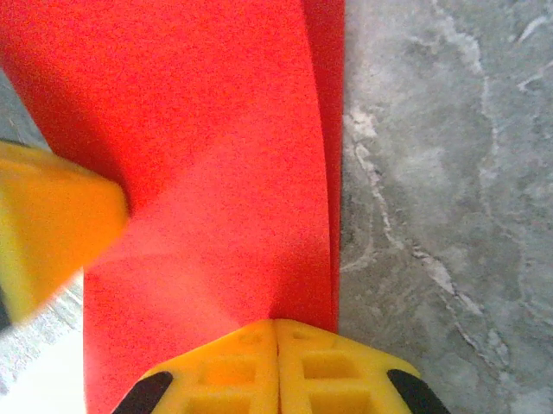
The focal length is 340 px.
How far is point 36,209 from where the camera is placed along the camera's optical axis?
3.00 inches

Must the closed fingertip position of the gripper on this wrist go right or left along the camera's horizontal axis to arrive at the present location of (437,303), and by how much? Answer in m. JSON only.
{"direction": "right", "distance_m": 0.032}

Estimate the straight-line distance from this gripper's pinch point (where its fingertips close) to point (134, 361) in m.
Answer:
0.07

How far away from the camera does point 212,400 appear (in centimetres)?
5.9

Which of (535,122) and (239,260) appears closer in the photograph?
(535,122)

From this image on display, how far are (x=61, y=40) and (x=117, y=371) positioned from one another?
4.84 inches

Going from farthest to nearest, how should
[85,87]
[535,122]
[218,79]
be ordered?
[85,87], [218,79], [535,122]

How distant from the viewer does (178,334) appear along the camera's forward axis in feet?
0.37

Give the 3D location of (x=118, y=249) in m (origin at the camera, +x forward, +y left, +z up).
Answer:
(0.112, 0.053, -0.014)

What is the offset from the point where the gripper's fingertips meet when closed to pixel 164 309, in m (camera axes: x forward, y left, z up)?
(0.018, 0.038, 0.002)

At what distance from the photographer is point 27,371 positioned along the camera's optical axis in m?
0.20

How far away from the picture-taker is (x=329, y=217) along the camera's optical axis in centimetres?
7.2

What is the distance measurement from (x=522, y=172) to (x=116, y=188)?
9.7 centimetres

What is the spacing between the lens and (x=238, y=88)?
71 millimetres

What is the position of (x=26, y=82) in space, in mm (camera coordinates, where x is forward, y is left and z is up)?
(106, 80, 40)

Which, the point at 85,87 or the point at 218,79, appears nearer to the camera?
the point at 218,79

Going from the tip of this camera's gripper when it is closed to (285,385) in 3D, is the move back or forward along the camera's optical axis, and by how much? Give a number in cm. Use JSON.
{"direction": "back", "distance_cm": 3.3}

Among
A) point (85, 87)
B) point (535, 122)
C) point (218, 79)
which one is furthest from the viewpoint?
point (85, 87)

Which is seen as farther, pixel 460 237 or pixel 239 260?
pixel 239 260

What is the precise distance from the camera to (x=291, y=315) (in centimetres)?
8.6

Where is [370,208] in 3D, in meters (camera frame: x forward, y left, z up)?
(0.069, -0.019, 0.000)

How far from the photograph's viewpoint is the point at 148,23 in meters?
0.08

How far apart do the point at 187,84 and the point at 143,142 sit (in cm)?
2.3

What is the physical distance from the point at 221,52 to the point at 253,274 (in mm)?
53

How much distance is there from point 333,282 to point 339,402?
2.5 centimetres

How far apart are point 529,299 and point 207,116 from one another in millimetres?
74

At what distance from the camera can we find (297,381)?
0.06 meters
